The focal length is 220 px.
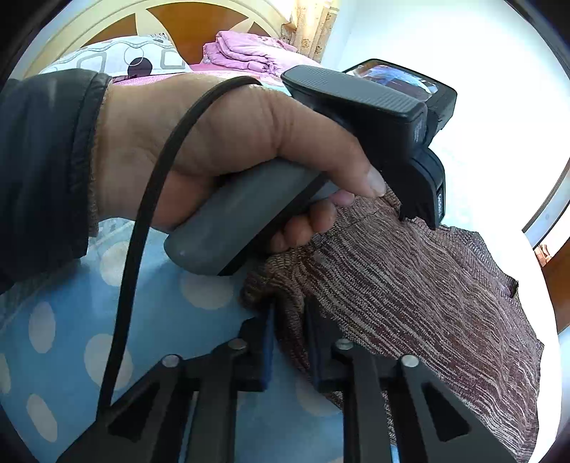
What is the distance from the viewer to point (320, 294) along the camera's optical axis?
0.408 feet

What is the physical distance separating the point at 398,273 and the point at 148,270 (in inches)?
6.72

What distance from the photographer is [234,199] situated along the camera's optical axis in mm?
84

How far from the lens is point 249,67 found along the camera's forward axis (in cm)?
66.1

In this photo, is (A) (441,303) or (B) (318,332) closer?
(B) (318,332)

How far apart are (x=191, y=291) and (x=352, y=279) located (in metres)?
0.098

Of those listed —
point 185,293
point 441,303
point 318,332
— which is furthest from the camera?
point 441,303

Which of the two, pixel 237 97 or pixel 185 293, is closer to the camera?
pixel 237 97

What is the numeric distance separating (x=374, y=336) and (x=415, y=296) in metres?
0.053

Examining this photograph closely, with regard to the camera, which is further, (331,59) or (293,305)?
(331,59)

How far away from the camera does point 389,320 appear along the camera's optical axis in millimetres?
124

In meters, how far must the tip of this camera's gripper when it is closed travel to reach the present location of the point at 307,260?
0.030

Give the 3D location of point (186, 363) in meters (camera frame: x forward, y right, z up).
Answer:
(0.065, -0.036, -0.043)

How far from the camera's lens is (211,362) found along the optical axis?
0.065 meters

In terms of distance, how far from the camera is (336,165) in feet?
0.260

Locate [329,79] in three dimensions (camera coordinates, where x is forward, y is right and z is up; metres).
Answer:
(0.079, 0.020, 0.077)

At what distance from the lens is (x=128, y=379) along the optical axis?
0.218 feet

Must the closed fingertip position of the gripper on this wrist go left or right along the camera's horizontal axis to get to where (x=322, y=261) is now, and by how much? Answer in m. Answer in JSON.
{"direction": "right", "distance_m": 0.021}

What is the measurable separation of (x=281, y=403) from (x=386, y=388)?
0.167 ft

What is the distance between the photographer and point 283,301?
0.356ft

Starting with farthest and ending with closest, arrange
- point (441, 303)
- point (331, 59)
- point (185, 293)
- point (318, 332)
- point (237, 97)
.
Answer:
1. point (331, 59)
2. point (441, 303)
3. point (185, 293)
4. point (318, 332)
5. point (237, 97)

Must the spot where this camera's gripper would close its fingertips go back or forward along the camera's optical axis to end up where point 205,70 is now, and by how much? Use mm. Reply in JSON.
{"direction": "forward", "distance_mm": 426}

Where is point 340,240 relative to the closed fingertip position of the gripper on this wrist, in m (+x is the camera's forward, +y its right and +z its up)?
(0.023, 0.037, 0.040)

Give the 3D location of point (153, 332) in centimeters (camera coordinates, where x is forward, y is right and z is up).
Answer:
(8.7, -6.6, -4.3)

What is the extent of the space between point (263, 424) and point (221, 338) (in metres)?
0.047

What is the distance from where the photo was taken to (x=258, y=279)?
4.42 inches
